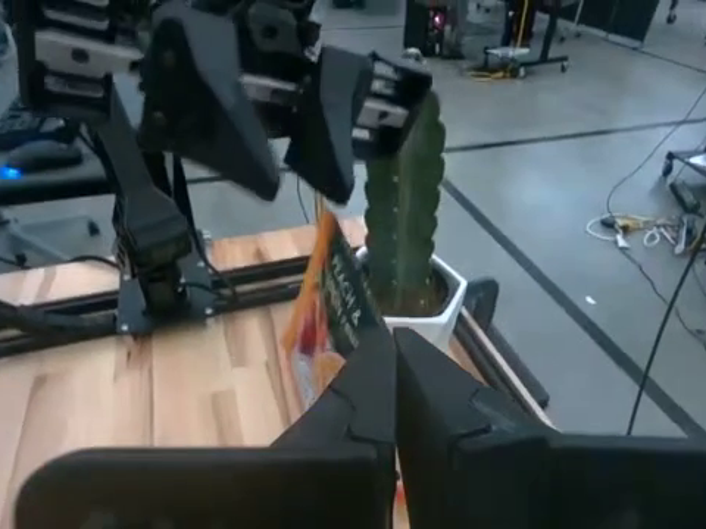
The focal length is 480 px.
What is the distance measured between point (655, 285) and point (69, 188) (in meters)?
2.196

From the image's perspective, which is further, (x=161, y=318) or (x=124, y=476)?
(x=161, y=318)

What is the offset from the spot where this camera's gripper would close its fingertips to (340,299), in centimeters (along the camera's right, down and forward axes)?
(-1.3, -0.9, 3.4)

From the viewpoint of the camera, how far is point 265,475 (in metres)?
0.034

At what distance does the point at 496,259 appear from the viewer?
2.186 m

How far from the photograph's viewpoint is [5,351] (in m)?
0.587

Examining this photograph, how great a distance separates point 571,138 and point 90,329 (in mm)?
3422

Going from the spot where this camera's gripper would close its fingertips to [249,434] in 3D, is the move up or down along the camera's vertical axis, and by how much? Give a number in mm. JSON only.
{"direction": "down", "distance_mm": 166}

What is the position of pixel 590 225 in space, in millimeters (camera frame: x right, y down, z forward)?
(1205, -197, 2431)

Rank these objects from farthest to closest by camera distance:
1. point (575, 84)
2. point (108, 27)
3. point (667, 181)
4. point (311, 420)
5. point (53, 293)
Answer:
point (575, 84)
point (667, 181)
point (53, 293)
point (108, 27)
point (311, 420)

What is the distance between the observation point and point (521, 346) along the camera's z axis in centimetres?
175.9

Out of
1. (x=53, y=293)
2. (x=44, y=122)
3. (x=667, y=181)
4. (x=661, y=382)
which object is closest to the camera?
(x=53, y=293)

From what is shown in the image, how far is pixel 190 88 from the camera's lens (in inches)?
7.44

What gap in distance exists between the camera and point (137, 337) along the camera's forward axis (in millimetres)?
624

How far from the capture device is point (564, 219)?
8.133 feet

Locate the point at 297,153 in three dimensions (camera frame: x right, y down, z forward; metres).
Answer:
(-0.026, -0.052, 0.223)

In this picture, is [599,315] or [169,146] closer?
[169,146]

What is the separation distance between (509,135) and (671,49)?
132.31 inches

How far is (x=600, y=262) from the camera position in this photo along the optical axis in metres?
2.191

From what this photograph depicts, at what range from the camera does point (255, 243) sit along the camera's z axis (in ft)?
2.607

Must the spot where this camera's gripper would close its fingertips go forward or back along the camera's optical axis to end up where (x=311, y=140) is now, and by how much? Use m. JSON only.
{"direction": "forward", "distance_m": 0.100}

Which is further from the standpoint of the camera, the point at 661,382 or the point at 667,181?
the point at 667,181

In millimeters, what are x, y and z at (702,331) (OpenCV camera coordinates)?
(1356, 260, 1853)

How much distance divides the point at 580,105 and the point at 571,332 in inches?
108.19

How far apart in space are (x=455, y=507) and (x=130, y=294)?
66.9 centimetres

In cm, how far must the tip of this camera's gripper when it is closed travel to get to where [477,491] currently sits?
5.4

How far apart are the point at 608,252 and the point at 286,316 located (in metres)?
2.056
